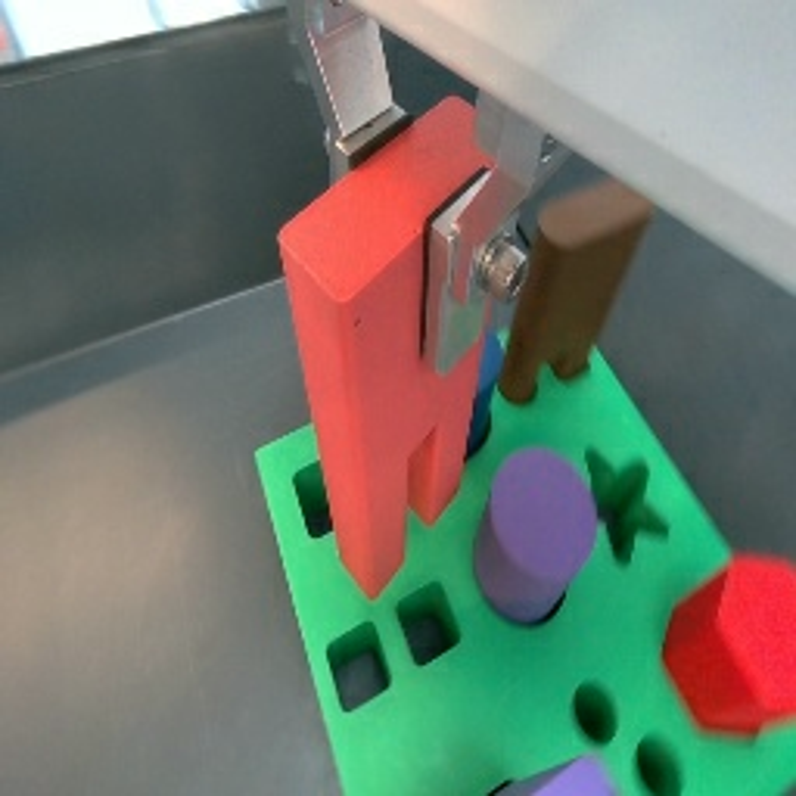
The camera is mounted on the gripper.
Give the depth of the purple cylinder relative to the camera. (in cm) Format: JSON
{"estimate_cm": 22.0}
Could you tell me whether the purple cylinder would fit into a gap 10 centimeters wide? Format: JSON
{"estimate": true}
